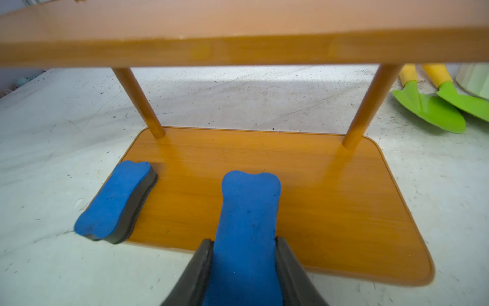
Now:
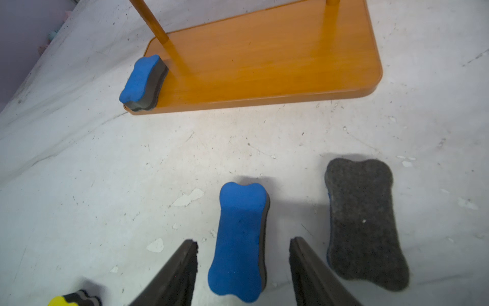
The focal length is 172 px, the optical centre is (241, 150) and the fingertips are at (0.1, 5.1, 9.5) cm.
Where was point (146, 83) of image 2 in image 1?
[124, 207]
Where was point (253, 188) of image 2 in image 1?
out of view
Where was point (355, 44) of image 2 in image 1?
[385, 208]
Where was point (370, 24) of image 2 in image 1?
[397, 186]
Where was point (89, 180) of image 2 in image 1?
out of view
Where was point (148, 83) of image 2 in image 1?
[126, 208]
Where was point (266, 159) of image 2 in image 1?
out of view
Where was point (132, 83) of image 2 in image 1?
[102, 202]
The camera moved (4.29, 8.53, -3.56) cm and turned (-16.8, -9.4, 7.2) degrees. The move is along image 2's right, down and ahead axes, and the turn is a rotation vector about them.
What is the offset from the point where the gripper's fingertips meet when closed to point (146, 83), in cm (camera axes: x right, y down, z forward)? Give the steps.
Same point in image 1: (124, 207)
Lens distortion: small, but non-square pixels can throw off triangulation
Depth ≈ 20.7 cm
Right of the camera ≈ -11.5 cm
Down from the camera ≈ -7.6 cm
From the fingertips = (right, down, depth) - fingertips = (-11.5, -7.6, 20.7) - (0.1, 5.1, 9.5) = (-11.6, -12.7, 11.2) cm
If I closed now, would that point be between the fingertips? no
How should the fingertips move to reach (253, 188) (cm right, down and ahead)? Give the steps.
Same point in image 1: out of view, so can't triangulate
Depth ≈ 13.7 cm
Right of the camera ≈ 0.9 cm
Down from the camera ≈ 2.8 cm
From the fingertips = (right, down, depth) - fingertips = (0.9, 2.8, 13.7) - (0.1, 5.1, 9.5) = (0.8, -2.3, 4.2) cm
If I closed now, would that point be between the fingertips? no
